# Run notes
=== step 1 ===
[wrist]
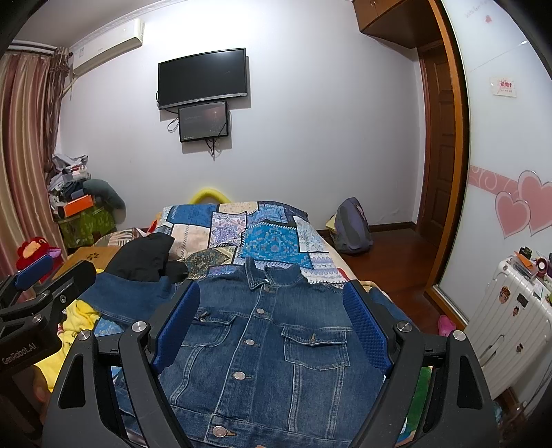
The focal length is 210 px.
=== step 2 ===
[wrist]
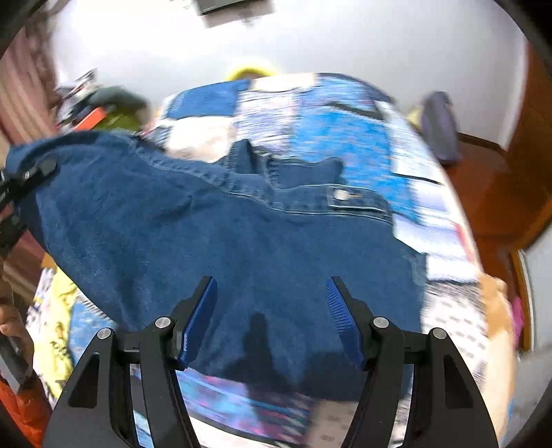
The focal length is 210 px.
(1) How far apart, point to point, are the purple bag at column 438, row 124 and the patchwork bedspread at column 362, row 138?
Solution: The direct distance between the purple bag at column 438, row 124 and the patchwork bedspread at column 362, row 138 works out to 102.5 cm.
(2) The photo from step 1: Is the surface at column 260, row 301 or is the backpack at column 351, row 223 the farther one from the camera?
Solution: Out of the surface at column 260, row 301 and the backpack at column 351, row 223, the one further from the camera is the backpack at column 351, row 223.
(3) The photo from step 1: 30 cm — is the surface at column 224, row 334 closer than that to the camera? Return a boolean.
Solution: False
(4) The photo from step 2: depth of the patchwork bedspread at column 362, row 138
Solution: From the look of it, the patchwork bedspread at column 362, row 138 is 39.2 cm from the camera.
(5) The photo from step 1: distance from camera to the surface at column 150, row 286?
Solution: Along the camera's viewing axis, the surface at column 150, row 286 is 51.7 cm out.
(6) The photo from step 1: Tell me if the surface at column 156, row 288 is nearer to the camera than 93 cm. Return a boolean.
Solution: True
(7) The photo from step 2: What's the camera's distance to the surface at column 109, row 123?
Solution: The camera sees the surface at column 109, row 123 at a depth of 105.6 cm.
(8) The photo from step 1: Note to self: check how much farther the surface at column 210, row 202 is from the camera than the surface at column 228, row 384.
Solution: Relative to the camera, the surface at column 210, row 202 is deeper than the surface at column 228, row 384 by 149.2 cm.
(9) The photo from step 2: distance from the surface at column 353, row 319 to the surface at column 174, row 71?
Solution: A string stretched from the surface at column 353, row 319 to the surface at column 174, row 71 would measure 162.9 cm.
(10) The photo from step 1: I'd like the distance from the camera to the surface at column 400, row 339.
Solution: The depth of the surface at column 400, row 339 is 6.5 cm.
